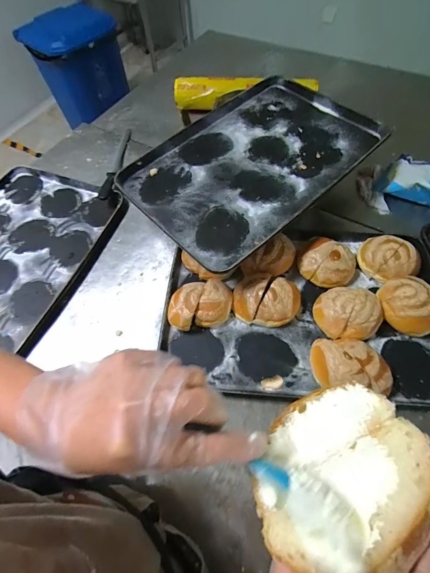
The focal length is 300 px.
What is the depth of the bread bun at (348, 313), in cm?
64.4
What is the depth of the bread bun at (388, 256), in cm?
70.0
